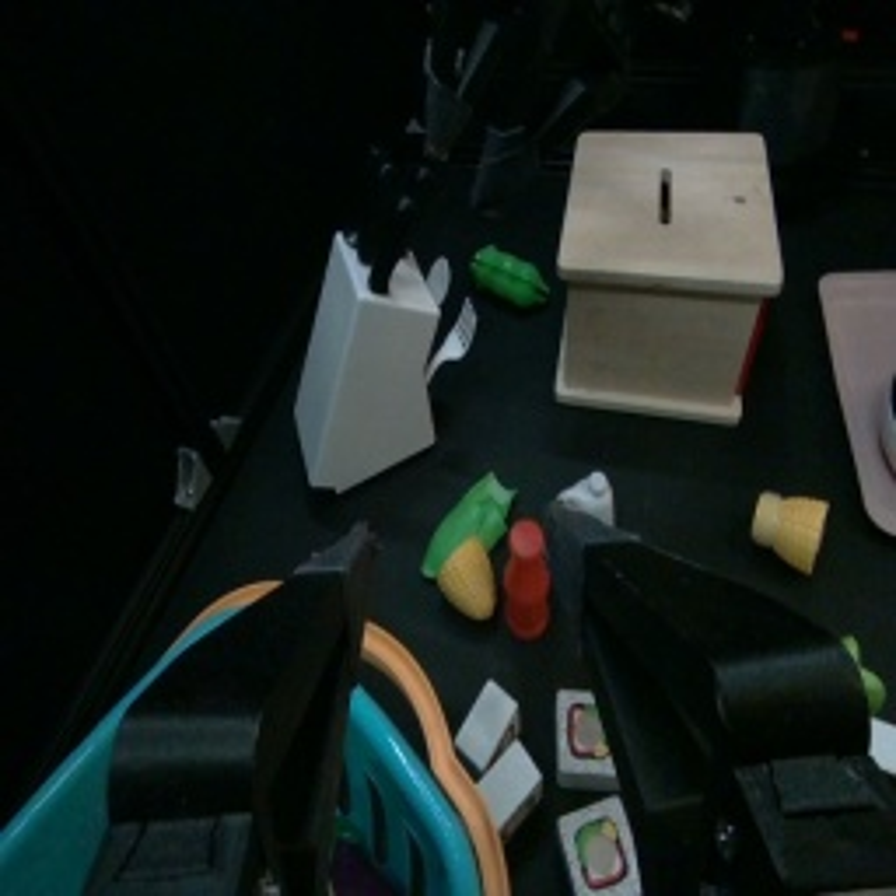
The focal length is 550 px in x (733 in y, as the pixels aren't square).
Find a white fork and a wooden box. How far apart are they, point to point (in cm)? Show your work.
White fork: pixel (463, 334), depth ~ 42.8 cm
Wooden box: pixel (670, 257), depth ~ 39.6 cm
Offset in the image plane ~ 15.4 cm
Depth offset = 42.8 - 39.6 = 3.2 cm
Total distance = sqrt(offset in the image plane**2 + depth offset**2) = sqrt(15.4**2 + 3.2**2) = 15.7 cm
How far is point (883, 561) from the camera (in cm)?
37.1
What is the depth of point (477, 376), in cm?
51.4
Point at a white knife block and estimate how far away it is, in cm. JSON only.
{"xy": [362, 407], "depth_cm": 42.7}
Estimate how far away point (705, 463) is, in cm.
43.0
